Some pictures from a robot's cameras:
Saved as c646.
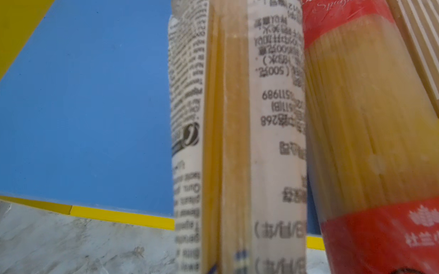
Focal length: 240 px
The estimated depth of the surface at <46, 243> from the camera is 31 centimeters.
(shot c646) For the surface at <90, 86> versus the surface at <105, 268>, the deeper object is the surface at <105, 268>.
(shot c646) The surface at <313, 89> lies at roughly 14 centimeters from the camera.
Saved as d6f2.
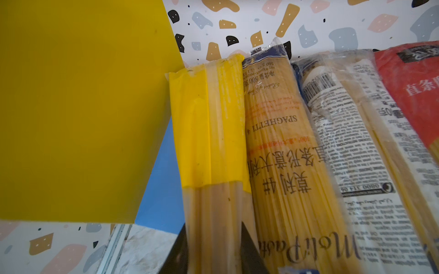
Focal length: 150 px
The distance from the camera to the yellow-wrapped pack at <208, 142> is 9 centimeters.
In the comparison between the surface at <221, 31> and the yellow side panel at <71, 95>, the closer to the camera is the yellow side panel at <71, 95>.
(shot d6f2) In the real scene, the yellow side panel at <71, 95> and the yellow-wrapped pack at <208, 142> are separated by 8 centimeters, point to point.
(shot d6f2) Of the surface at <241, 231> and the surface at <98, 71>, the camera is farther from the surface at <98, 71>.
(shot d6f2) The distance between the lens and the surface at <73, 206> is 10 centimeters.
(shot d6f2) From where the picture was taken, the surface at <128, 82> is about 13 centimeters away.
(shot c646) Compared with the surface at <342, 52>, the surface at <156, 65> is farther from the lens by 6 centimeters.
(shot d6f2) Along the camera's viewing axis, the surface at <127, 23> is 12 centimeters out.
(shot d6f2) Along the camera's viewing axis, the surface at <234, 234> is 7 centimeters out.
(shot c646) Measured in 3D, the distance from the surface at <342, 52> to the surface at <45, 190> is 21 centimeters.
